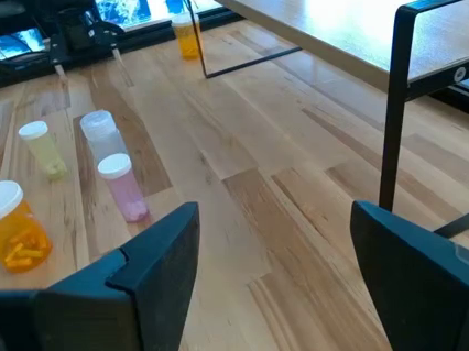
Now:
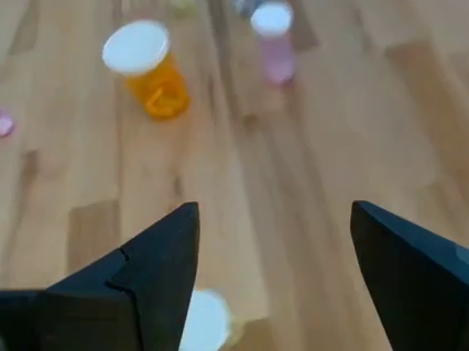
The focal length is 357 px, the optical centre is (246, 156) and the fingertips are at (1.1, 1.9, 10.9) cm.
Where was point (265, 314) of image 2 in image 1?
out of view
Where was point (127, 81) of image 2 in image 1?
out of view
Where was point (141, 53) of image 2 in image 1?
out of view
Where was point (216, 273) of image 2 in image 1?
out of view
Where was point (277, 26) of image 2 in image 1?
[119, 168]
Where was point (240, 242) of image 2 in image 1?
out of view
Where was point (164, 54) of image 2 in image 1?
[16, 203]
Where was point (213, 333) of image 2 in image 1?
out of view
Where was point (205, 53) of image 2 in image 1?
[72, 206]
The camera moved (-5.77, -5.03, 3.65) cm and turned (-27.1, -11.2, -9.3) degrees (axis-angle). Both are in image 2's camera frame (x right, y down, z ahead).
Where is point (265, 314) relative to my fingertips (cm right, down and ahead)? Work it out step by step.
Match in image 1: out of view, so can't triangulate
Estimated depth ≈ 21.0 cm
Right of the camera = (x - centre x) × depth / focal length = (265 - 246) × 21.0 / 357 = 1.1 cm
Down from the camera = (y - centre y) × depth / focal length = (314 - 156) × 21.0 / 357 = 9.3 cm
From the fingertips = (right, down, depth) - fingertips = (1.1, 9.3, 21.0) - (1.1, 1.9, 10.9) = (0.0, 7.4, 10.1) cm
Would closing now pinch that exact spot? no
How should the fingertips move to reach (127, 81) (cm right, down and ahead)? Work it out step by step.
Match in image 1: out of view, so can't triangulate
Estimated depth ≈ 25.0 cm
Right of the camera = (x - centre x) × depth / focal length = (127 - 246) × 25.0 / 357 = -8.3 cm
Down from the camera = (y - centre y) × depth / focal length = (81 - 156) × 25.0 / 357 = -5.3 cm
From the fingertips = (right, down, depth) - fingertips = (-8.3, -5.3, 25.0) - (1.1, 1.9, 10.9) = (-9.4, -7.2, 14.1) cm
Would closing now pinch that exact spot? no
